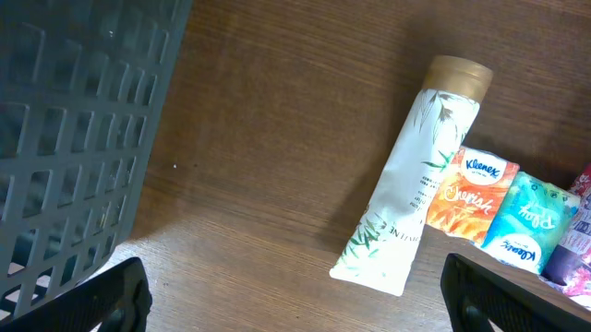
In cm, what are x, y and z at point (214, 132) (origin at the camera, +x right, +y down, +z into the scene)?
(-8.2, -3.4, 30.0)

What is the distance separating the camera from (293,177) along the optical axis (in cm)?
29.5

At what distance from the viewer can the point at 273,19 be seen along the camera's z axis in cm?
28.7

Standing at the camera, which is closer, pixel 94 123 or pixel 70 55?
pixel 70 55

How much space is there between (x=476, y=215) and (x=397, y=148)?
0.286 feet

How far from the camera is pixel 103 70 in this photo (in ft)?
0.624

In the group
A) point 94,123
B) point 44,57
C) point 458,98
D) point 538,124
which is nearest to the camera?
point 44,57

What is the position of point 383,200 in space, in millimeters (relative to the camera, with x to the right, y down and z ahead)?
(76, 30, 261)

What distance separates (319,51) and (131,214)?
24.9 centimetres

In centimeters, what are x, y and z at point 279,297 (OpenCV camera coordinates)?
(-1.7, 13.4, 30.5)

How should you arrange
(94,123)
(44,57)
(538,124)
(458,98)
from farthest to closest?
1. (538,124)
2. (458,98)
3. (94,123)
4. (44,57)

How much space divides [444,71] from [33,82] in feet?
0.861

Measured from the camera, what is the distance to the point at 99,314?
7.4 cm

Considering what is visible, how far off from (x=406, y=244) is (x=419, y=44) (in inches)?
7.15

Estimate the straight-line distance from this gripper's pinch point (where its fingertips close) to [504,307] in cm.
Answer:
5.6

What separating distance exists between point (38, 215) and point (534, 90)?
1.275 ft

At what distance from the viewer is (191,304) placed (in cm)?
31.6

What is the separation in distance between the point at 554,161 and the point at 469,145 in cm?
7.6

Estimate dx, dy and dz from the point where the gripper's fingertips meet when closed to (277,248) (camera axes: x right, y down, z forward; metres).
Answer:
(-0.018, 0.049, 0.206)

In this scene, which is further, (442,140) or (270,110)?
(270,110)

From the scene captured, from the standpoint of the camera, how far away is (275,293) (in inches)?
12.01

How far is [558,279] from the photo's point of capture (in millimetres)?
235

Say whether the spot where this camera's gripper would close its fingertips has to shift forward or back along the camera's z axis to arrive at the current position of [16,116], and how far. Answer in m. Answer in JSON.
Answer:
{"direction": "forward", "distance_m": 0.048}

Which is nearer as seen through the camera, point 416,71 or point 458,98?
point 458,98

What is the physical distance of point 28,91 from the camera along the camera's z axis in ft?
0.465

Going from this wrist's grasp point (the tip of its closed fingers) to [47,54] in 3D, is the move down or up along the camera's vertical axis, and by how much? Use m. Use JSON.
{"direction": "up", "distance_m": 0.089}

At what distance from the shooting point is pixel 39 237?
17.9 cm
